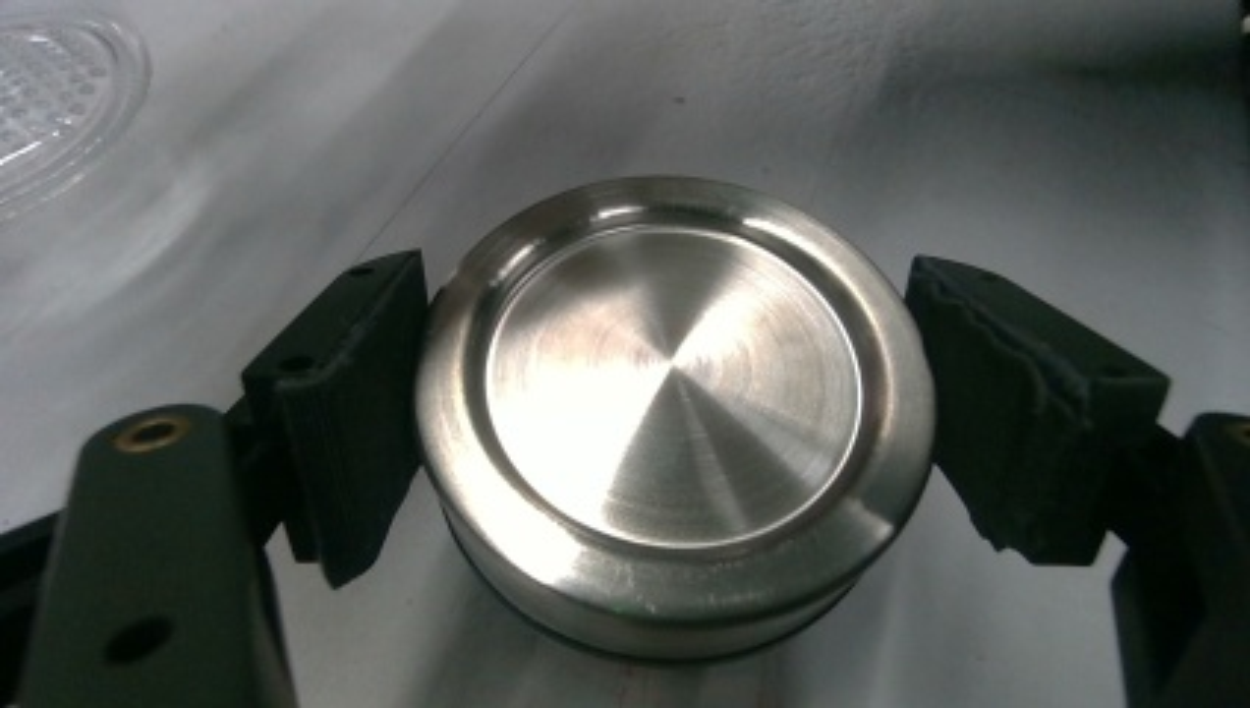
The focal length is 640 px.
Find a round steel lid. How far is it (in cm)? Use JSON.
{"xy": [673, 390], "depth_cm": 8.4}
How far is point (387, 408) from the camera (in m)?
0.09
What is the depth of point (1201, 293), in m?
0.16
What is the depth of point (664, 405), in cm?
8.3
